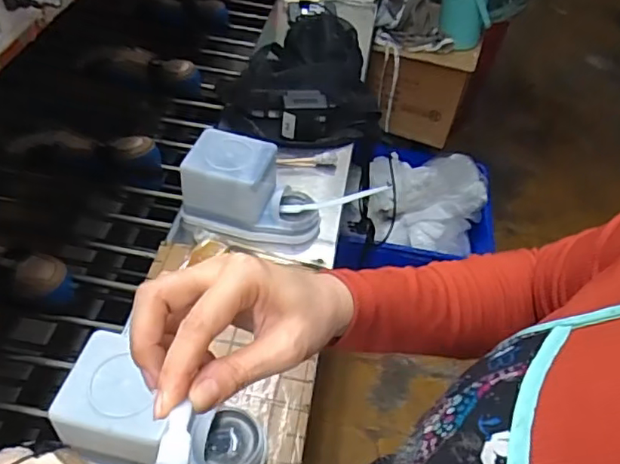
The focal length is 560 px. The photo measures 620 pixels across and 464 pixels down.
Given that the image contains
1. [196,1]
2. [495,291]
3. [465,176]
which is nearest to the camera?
[495,291]

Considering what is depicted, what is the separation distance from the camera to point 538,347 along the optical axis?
0.25 meters

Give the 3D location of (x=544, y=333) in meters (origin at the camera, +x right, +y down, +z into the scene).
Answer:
(0.108, 0.046, 0.257)

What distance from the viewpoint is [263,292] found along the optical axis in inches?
11.27

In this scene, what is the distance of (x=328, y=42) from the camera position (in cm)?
116.4

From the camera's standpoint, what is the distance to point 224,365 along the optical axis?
0.892ft

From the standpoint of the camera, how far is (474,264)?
1.358ft

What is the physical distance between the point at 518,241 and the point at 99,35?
164.0 centimetres

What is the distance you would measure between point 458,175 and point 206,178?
1.09m

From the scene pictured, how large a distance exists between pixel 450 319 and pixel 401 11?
1.30 meters

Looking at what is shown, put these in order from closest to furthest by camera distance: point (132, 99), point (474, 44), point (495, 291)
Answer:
point (495, 291) → point (132, 99) → point (474, 44)

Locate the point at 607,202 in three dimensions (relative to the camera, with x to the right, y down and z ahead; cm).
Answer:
(119.8, -12.0, 225.6)

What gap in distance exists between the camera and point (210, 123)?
41.83 inches

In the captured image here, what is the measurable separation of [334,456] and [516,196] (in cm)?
133.2

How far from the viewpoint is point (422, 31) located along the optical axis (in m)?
1.49

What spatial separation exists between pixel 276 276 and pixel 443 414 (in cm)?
10.6

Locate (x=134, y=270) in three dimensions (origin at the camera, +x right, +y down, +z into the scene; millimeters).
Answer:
(-360, 78, 1151)

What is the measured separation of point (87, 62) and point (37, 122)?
0.15m

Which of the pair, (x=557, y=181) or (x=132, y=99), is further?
(x=557, y=181)

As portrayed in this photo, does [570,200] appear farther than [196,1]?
Yes

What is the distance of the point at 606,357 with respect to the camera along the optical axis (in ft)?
0.72

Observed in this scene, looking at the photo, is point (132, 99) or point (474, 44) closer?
point (132, 99)

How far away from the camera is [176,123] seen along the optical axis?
3.491ft
